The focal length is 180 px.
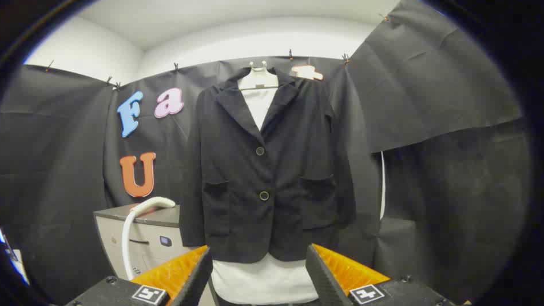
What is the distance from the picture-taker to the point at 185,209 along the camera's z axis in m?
0.433

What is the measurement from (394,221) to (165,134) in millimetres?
1403

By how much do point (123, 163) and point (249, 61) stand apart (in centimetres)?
114.1

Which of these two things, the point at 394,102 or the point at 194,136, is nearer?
the point at 194,136

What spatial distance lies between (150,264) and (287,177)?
0.580 m

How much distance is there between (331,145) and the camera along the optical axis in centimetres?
49.7

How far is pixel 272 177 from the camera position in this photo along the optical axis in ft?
1.504

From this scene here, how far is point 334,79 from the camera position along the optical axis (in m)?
1.069

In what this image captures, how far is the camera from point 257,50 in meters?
1.124

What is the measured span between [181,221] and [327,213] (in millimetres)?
396

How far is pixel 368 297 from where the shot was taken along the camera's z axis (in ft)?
0.170

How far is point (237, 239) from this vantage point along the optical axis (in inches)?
16.15

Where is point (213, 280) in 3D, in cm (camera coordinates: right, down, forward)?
(-16.4, 40.9, 38.0)

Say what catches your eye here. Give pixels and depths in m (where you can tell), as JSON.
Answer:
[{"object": "black cloth wall", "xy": [51, 169]}, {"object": "white mannequin form", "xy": [262, 279], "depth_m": 0.376}, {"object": "grey cabinet", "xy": [147, 239], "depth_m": 0.427}]

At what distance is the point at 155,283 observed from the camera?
0.062 meters

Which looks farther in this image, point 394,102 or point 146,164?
point 146,164

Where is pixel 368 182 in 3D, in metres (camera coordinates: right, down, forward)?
(0.536, 0.170, 0.905)

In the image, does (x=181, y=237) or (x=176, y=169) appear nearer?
(x=181, y=237)
